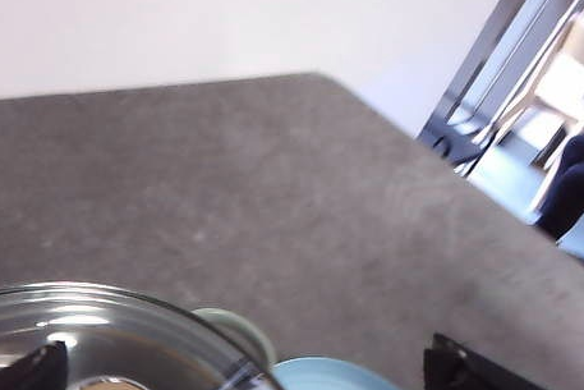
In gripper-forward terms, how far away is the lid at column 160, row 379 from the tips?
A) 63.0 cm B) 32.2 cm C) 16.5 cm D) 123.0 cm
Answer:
C
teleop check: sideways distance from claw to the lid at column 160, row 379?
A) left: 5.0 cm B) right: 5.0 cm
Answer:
A
